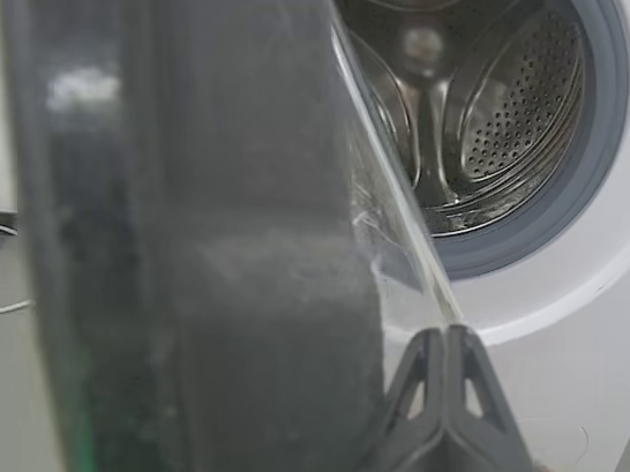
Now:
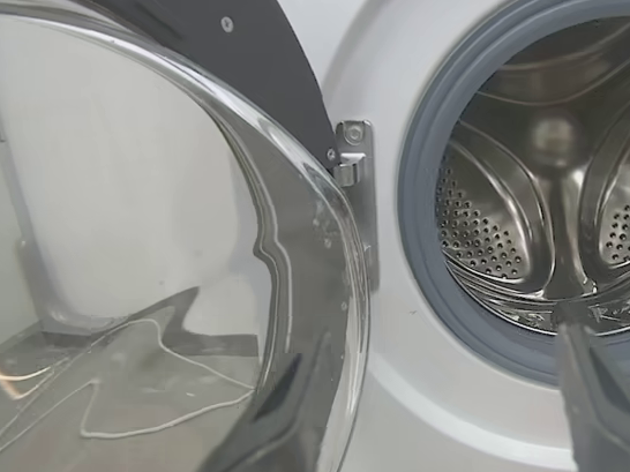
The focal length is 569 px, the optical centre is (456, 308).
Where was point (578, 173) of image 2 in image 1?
[443, 85]
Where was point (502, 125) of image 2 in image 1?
[374, 26]
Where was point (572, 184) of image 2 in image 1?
[438, 95]
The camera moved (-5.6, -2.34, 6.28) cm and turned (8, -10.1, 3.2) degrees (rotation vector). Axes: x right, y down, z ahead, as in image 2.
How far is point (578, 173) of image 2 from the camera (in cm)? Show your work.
Match in image 1: (443, 85)
Lens distortion: small
Corrected for the turn = (443, 85) rotated by (-8, 10.1, -3.2) degrees = (533, 169)
Disparity in x = 533 − 578 = -45 px
Pixels from centre = 533 − 456 = 77 px
Depth = (focal length × move right − pixels from centre × move ahead) ÷ disparity = (569 × (-5.6) − 77 × 6.28) ÷ (-45) = (-3186.4 − 483.56) ÷ (-45) = -3669.96 ÷ (-45) = 81.6 cm
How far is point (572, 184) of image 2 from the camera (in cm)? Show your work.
Match in image 1: (438, 95)
Lens distortion: small
Corrected for the turn = (438, 95) rotated by (-8, 10.1, -3.2) degrees = (528, 179)
Disparity in x = 528 − 572 = -44 px
Pixels from centre = 528 − 456 = 72 px
Depth = (focal length × move right − pixels from centre × move ahead) ÷ disparity = (569 × (-5.6) − 72 × 6.28) ÷ (-44) = (-3186.4 − 452.16) ÷ (-44) = -3638.56 ÷ (-44) = 82.7 cm
